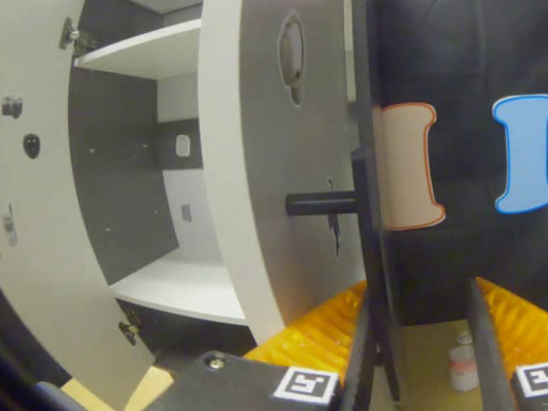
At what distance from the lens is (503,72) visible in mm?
344

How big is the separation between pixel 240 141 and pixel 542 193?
0.486 meters

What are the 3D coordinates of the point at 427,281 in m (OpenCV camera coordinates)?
(0.236, 0.149, 0.484)

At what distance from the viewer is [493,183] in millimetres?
403

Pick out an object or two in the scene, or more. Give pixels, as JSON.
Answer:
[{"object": "small white bottle", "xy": [463, 367]}]

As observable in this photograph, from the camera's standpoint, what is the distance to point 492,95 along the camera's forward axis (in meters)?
0.361

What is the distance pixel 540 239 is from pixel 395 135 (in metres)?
0.307

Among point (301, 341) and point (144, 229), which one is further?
point (144, 229)

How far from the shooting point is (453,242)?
45.3 centimetres

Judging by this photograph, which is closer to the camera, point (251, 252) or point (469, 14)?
point (251, 252)

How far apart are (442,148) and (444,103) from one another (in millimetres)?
75

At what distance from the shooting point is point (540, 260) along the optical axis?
15.89 inches

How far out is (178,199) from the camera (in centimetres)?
57.6

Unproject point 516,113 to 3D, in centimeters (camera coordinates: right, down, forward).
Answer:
(33.6, -14.3, 35.5)

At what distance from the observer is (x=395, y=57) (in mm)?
393

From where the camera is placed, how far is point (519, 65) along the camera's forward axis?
1.079 feet

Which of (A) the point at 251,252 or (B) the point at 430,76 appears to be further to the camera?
(B) the point at 430,76

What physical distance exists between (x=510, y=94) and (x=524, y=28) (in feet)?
0.409
